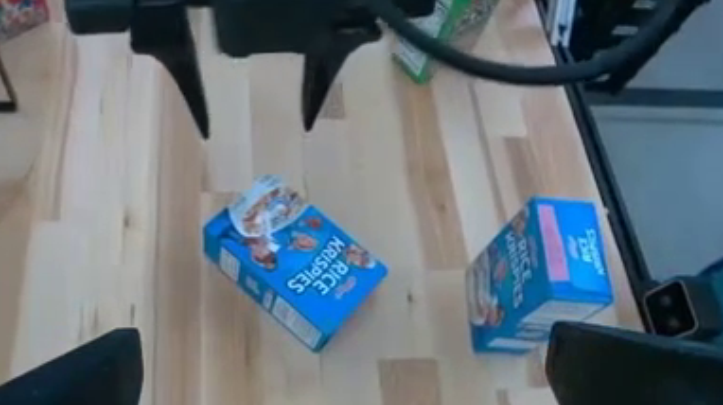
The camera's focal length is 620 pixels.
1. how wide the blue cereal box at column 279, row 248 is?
Around 0.082 m.
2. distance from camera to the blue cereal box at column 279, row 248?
Around 0.451 m.
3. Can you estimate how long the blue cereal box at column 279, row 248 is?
Around 0.119 m.
